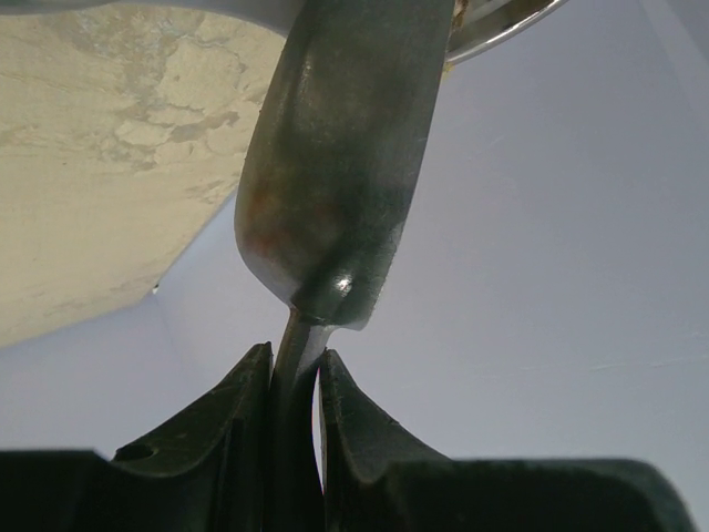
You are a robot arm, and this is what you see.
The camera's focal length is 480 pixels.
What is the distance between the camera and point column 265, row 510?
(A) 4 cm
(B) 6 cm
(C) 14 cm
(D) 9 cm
(D)
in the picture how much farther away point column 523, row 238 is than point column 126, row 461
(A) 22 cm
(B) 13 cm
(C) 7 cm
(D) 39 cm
(A)
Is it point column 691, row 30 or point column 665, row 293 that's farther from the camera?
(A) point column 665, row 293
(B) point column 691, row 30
(A)
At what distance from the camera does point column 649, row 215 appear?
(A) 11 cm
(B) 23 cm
(B)
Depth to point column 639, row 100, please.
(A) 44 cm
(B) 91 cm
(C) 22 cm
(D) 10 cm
(C)
